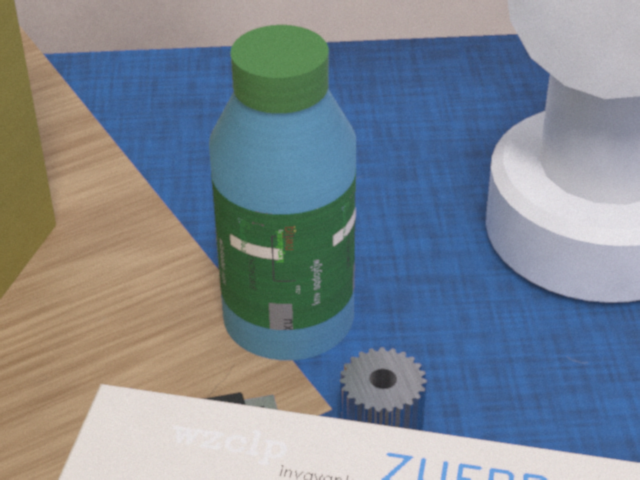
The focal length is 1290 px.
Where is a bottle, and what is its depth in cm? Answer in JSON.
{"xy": [284, 198], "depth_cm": 40.2}
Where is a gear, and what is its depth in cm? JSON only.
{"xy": [383, 390], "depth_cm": 41.0}
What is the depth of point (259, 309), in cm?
43.6
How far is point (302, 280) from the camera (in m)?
0.426
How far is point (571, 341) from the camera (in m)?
0.456
